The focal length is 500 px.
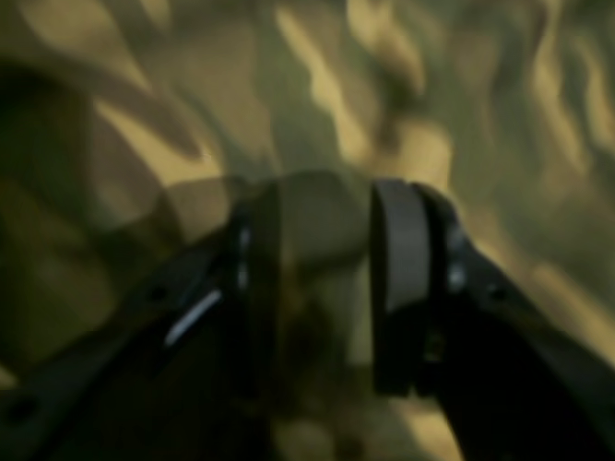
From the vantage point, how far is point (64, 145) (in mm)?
123

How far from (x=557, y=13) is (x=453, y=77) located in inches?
1.71

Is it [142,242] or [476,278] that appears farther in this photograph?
[142,242]

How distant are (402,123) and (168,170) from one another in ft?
0.215

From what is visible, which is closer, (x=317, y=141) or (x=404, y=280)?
(x=404, y=280)

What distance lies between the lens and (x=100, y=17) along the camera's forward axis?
0.409 ft

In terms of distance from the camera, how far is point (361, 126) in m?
0.141

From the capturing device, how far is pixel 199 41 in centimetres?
13.1

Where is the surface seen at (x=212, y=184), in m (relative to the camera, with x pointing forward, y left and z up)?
(0.131, 0.024, 0.012)

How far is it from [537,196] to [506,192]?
0.011 metres

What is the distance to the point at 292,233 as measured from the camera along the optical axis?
136 mm

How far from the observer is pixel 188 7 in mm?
130

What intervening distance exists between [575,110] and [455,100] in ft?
0.145

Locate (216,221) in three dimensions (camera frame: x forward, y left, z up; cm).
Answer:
(13.1, 2.3, 0.2)

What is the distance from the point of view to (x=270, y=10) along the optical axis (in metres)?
0.136

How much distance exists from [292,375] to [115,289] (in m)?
0.051

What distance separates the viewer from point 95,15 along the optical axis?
0.124m

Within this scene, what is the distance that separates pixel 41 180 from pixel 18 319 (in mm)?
33

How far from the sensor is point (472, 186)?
0.149m

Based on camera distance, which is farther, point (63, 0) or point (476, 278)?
point (63, 0)

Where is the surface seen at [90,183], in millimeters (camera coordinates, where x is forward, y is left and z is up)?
(125, 52, 11)
